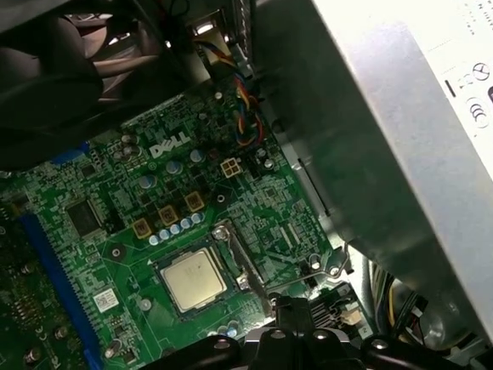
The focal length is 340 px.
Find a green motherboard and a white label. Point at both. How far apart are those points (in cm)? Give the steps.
Green motherboard: pixel (174, 224), depth ≈ 20.9 cm
White label: pixel (106, 301), depth ≈ 21.3 cm
Gap across the image ≈ 6.7 cm
Depth gap = 21.3 − 20.9 = 0.4 cm
Total distance = √(gap across the image² + depth gap²) = √(6.7² + 0.4²) = 6.7 cm
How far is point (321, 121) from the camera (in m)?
0.128
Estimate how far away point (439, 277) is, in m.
0.091
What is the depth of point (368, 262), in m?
0.231
